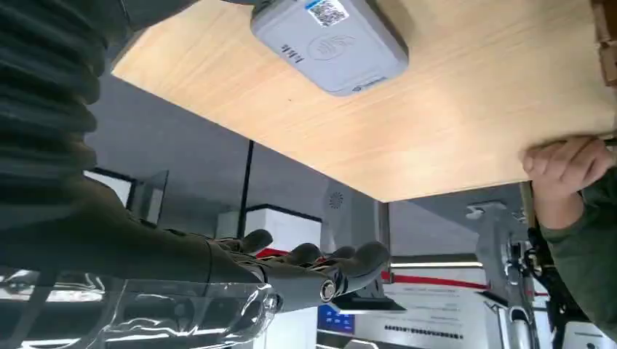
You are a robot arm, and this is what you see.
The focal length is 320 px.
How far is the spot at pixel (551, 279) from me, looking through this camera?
Looks like 1.94 m.

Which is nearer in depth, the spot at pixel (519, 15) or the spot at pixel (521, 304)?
That would be the spot at pixel (519, 15).

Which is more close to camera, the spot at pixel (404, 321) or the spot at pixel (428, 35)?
That would be the spot at pixel (428, 35).

